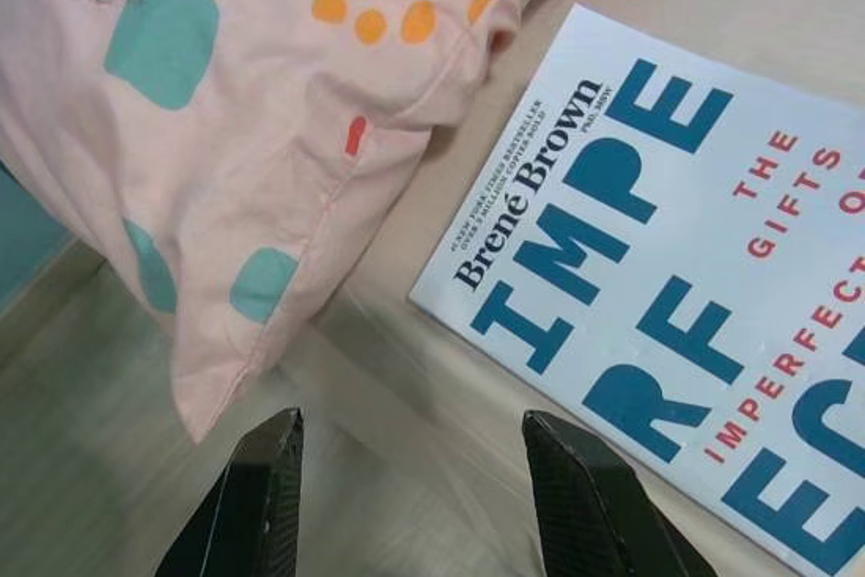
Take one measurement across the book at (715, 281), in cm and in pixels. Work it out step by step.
Actual size: about 14.3 cm
Endpoints: (621, 445), (821, 99)
Apparent size = sqrt((821 - 621)^2 + (445 - 99)^2) = 400 px
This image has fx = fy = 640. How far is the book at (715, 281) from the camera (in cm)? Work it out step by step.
Depth = focal length * actual size / apparent size = 640 * 14.3 / 400 = 22.9 cm
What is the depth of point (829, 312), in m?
0.220
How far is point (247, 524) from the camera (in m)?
0.080
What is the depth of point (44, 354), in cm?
89.7
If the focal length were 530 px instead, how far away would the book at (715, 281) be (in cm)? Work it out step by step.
Depth = focal length * actual size / apparent size = 530 * 14.3 / 400 = 18.9 cm
